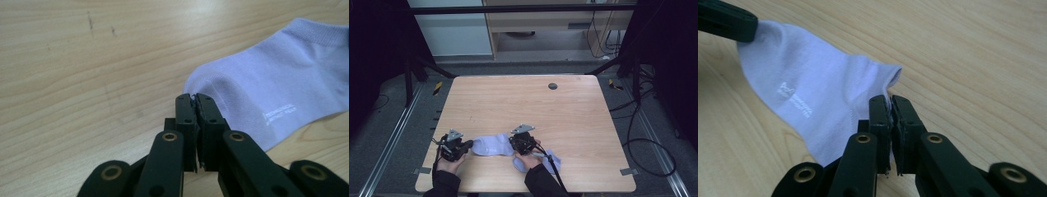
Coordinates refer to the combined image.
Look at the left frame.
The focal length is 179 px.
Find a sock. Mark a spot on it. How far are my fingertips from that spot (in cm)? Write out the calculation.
Where the fingertips would meet: pixel (190, 110), depth ≈ 11.4 cm
Sock: pixel (284, 77), depth ≈ 16.7 cm
Ahead = object depth - fingertip depth = 16.7 - 11.4 = 5.3 cm
Right of the fingertips ≈ 9.4 cm
Down from the fingertips ≈ -2.7 cm
Total distance = sqrt(ahead^2 + right^2 + down^2) = sqrt(5.3^2 + 9.4^2 + (-2.7)^2) = 11.1 cm
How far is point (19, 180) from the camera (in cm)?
11.9
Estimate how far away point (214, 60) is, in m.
0.175
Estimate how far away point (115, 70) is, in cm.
16.6
